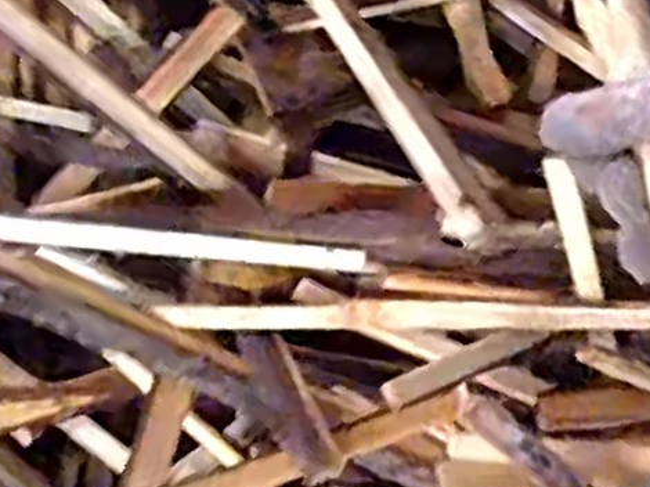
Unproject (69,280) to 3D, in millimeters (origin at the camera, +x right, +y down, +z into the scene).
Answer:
(-184, 27, 725)

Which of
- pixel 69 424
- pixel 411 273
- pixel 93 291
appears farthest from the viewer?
pixel 69 424

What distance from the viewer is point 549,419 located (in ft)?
2.196

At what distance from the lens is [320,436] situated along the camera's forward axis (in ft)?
2.250

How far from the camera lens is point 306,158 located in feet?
2.651

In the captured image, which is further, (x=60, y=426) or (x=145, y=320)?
(x=60, y=426)

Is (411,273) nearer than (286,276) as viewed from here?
Yes

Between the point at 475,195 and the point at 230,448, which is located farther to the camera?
the point at 230,448

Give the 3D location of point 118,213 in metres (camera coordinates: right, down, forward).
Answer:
(-0.153, -0.022, 0.745)

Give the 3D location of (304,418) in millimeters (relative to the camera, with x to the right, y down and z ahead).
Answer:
(-14, 122, 690)

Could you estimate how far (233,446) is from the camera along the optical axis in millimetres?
800

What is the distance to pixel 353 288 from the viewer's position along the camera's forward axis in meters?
0.740

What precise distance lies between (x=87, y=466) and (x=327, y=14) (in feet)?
1.426

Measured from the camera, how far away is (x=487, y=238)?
24.25 inches

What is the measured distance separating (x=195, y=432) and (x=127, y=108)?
25.7 centimetres

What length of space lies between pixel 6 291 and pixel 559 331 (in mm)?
387

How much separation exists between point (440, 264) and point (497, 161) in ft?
0.631

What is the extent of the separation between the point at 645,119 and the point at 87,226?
18.46 inches

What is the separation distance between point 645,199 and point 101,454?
1.918 ft

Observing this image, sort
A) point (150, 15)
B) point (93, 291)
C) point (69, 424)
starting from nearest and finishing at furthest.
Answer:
1. point (93, 291)
2. point (69, 424)
3. point (150, 15)

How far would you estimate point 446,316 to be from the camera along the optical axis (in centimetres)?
66.9

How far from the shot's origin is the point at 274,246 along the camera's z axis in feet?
2.381

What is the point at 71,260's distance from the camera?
729mm
